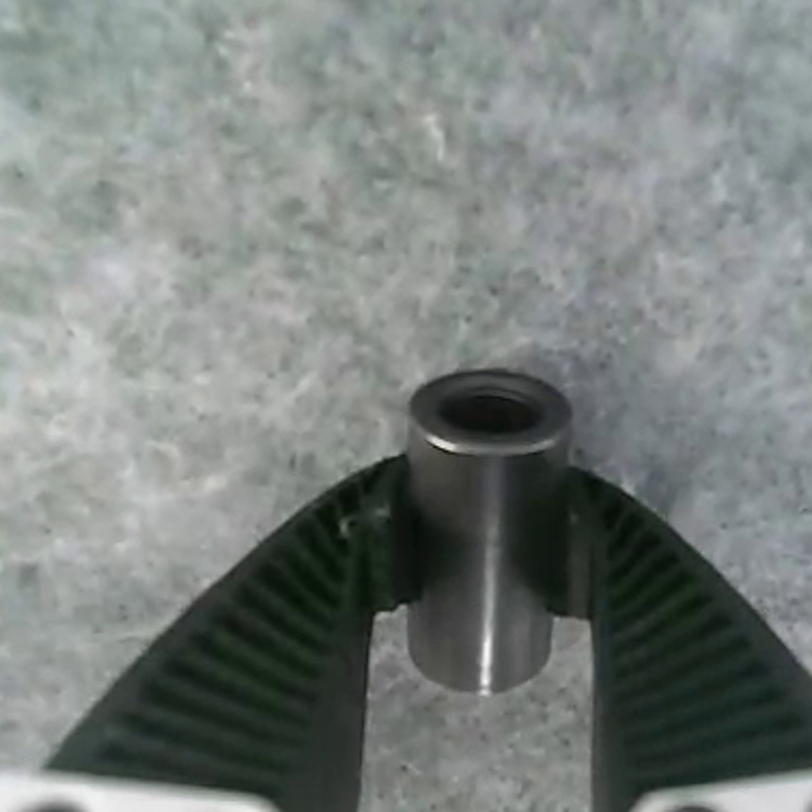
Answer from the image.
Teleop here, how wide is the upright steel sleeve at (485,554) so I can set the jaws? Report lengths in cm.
1.6 cm
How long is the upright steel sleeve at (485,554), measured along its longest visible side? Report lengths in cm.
3.9 cm
